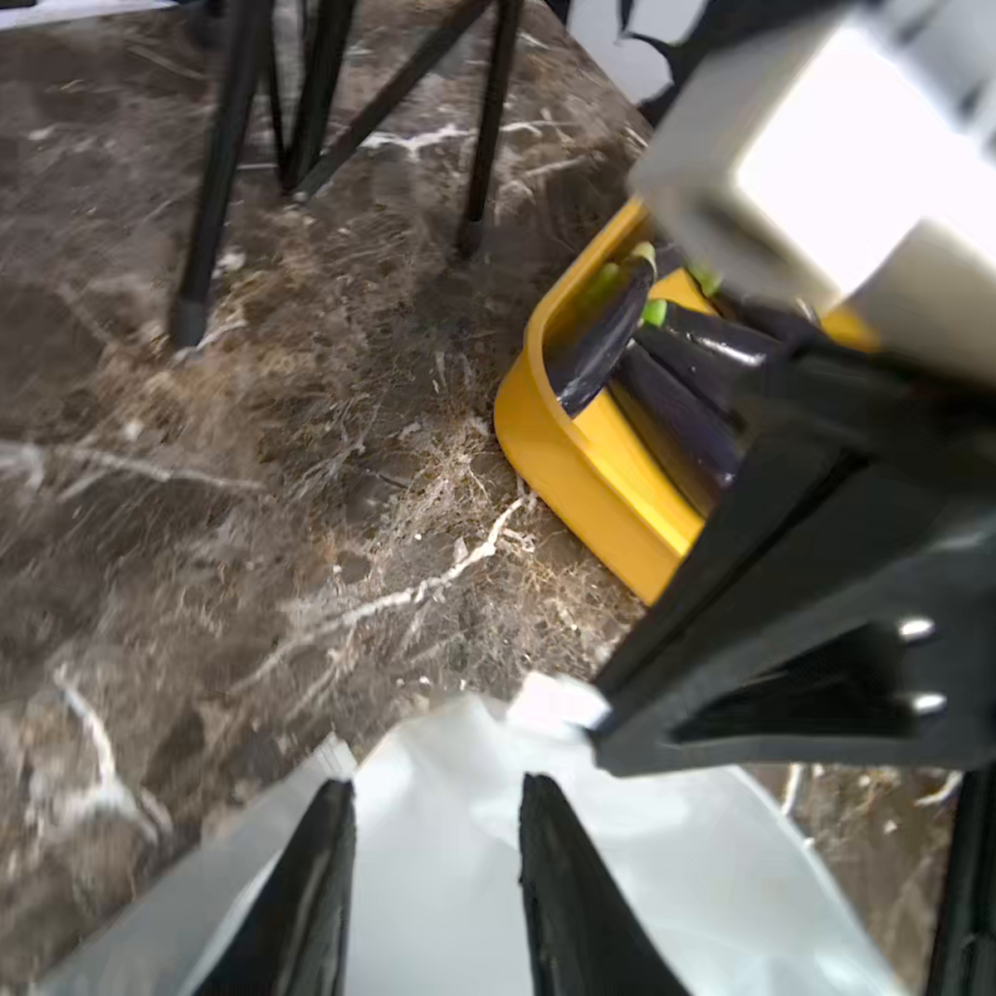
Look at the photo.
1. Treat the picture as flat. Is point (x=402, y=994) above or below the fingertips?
Point (x=402, y=994) appears below the fingertips in the picture.
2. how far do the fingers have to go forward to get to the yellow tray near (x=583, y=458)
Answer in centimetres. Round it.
The yellow tray near (x=583, y=458): 18 centimetres.
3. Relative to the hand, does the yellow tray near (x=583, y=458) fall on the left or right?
From what I can see, right.
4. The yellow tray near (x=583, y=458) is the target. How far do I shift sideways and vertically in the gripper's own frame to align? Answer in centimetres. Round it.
It's 7 centimetres right and 2 centimetres down.
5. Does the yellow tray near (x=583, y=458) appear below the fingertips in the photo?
No.
